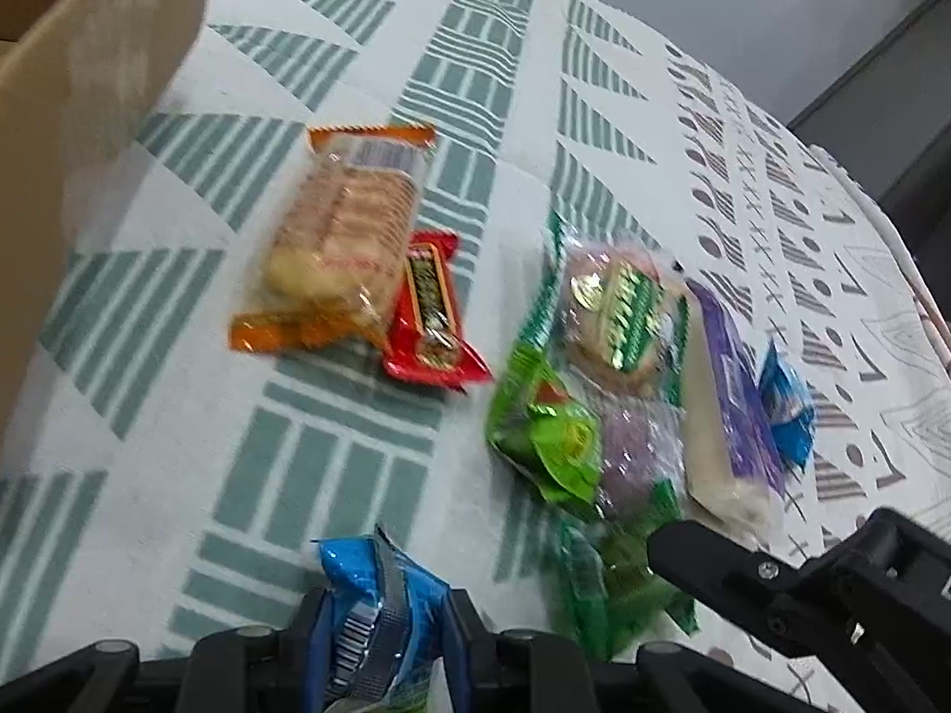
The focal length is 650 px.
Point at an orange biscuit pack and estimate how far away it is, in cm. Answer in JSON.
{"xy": [337, 240], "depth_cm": 18.3}
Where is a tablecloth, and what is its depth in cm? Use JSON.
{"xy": [482, 43], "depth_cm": 32.4}
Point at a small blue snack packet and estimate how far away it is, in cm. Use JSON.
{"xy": [373, 636], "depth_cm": 13.0}
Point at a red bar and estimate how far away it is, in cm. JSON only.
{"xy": [429, 313], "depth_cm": 19.8}
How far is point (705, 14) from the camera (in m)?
1.090
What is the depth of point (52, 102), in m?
0.098
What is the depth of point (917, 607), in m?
0.084
